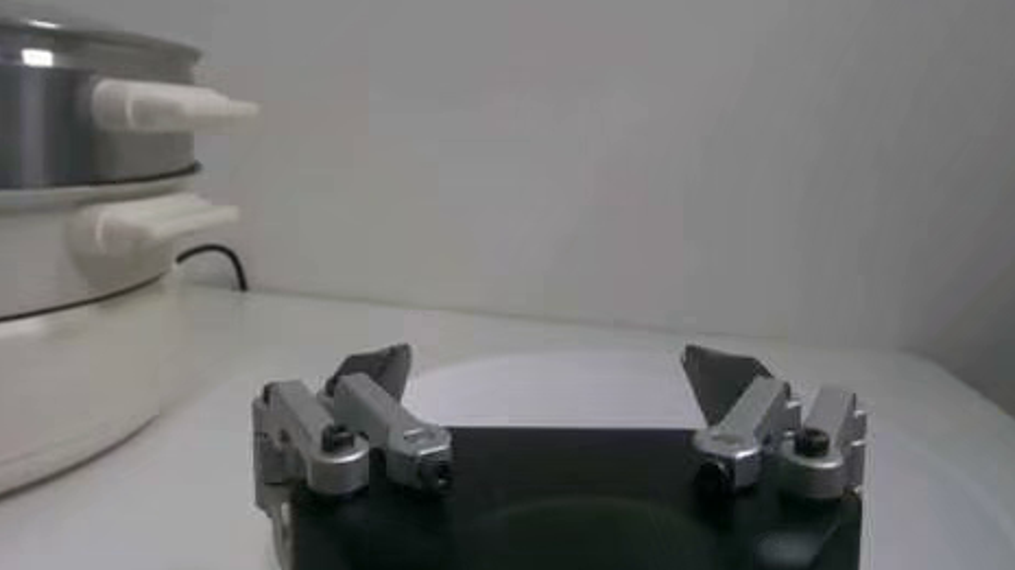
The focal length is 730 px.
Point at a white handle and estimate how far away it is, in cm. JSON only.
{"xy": [132, 105], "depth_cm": 33.4}
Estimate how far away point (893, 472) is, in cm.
39.8
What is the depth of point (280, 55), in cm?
68.9
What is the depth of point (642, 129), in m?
0.659
